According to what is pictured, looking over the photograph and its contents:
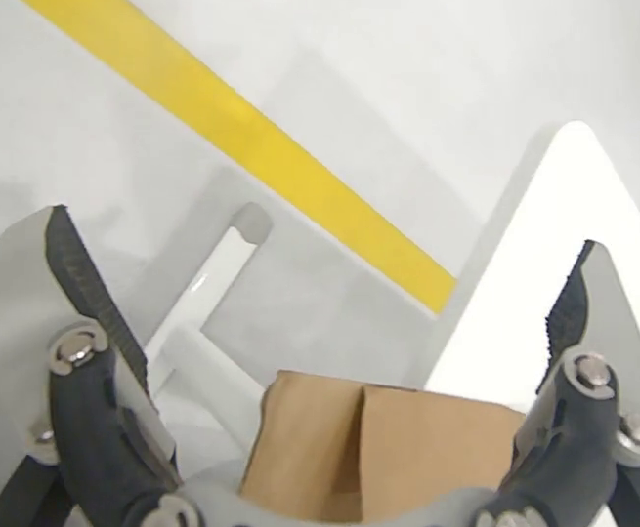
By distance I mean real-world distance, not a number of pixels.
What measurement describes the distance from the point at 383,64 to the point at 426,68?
121mm

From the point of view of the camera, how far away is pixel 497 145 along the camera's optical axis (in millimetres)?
1138

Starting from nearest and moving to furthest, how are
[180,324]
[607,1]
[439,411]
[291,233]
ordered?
[439,411], [180,324], [291,233], [607,1]

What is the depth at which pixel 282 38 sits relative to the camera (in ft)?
2.658

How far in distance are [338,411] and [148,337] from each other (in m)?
0.627

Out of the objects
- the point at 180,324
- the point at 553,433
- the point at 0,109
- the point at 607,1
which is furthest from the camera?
the point at 607,1

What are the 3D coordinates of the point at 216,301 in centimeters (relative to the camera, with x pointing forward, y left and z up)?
(80.9, 17.4, -6.3)

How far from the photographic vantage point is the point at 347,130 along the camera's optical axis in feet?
2.973

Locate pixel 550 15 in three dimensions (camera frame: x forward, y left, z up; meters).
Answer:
(1.178, -0.630, 0.677)

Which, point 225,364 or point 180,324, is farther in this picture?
point 180,324

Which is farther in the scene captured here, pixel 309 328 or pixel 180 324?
pixel 309 328

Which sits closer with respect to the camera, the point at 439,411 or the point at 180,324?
the point at 439,411

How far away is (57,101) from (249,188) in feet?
1.044

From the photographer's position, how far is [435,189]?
104.8 cm

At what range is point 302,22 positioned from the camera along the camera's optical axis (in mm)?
822

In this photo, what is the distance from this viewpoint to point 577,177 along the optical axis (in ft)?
0.907

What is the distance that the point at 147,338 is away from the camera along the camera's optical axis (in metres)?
0.775

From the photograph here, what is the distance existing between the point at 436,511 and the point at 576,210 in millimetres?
268

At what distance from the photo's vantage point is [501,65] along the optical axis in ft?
3.624

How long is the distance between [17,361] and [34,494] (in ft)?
0.072

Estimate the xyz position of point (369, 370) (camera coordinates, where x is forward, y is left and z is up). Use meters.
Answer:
(1.024, -0.107, -0.228)

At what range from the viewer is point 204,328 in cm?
82.0

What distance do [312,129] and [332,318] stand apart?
0.375 meters
